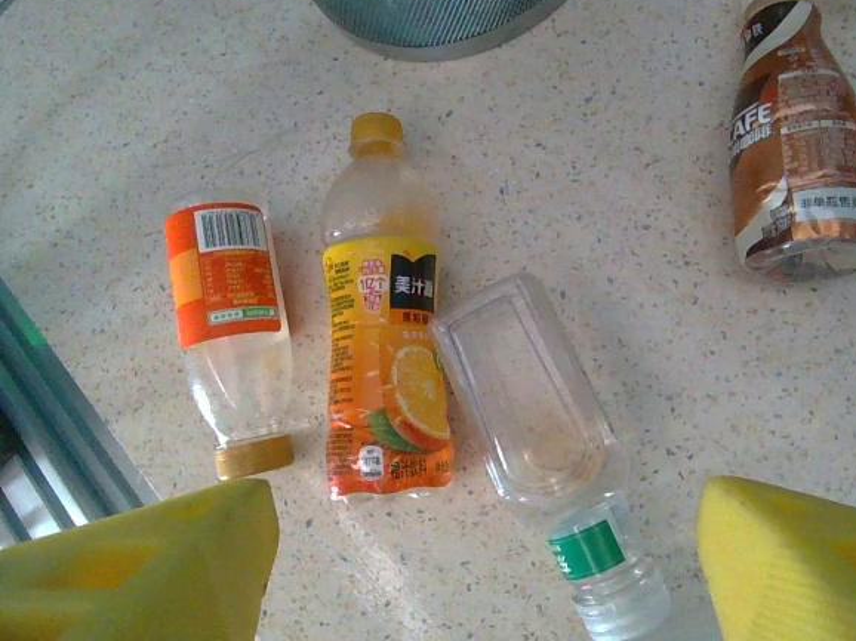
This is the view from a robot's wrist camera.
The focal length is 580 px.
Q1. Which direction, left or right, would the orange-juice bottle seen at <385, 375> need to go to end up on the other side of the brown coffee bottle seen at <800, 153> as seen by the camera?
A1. Right.

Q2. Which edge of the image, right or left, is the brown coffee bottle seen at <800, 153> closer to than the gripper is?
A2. Right.

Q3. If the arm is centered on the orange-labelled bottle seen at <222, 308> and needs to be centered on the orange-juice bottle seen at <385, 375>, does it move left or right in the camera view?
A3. Right.

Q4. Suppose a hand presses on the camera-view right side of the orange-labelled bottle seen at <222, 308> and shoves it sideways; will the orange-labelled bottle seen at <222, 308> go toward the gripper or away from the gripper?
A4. Away from the gripper.

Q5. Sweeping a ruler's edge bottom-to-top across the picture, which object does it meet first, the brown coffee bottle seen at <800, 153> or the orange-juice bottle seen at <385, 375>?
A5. The orange-juice bottle.

